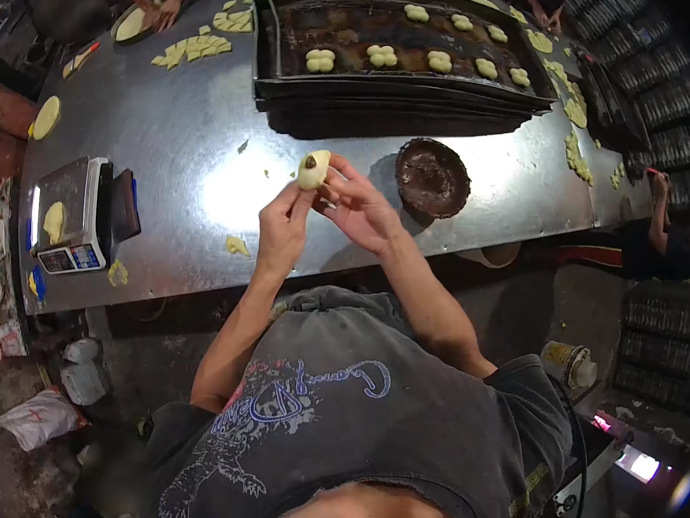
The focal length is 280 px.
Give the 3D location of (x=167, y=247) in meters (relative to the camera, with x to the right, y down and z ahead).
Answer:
(-0.464, -0.033, 0.609)

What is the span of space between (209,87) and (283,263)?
0.667m

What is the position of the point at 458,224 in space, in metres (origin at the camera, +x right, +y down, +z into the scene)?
(0.316, -0.097, 0.711)

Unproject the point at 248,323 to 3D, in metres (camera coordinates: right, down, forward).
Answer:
(-0.131, 0.089, 0.351)

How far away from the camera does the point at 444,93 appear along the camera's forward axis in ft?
1.917

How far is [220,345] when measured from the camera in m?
0.346

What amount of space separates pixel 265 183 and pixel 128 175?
42.7 centimetres

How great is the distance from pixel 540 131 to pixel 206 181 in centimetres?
113.3

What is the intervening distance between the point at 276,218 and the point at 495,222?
2.215ft

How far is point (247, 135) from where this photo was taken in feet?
2.085

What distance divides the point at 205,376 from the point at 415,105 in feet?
2.459

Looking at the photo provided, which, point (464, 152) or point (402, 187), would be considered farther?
point (464, 152)

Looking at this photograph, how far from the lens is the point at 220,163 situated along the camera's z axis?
2.072 ft

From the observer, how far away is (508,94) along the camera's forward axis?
0.576m

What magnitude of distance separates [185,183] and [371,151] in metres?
0.500

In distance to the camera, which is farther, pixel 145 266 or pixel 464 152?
pixel 464 152

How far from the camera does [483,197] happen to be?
2.378ft

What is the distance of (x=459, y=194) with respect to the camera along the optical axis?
24.95 inches

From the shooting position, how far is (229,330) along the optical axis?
13.73 inches

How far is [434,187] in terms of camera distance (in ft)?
2.285
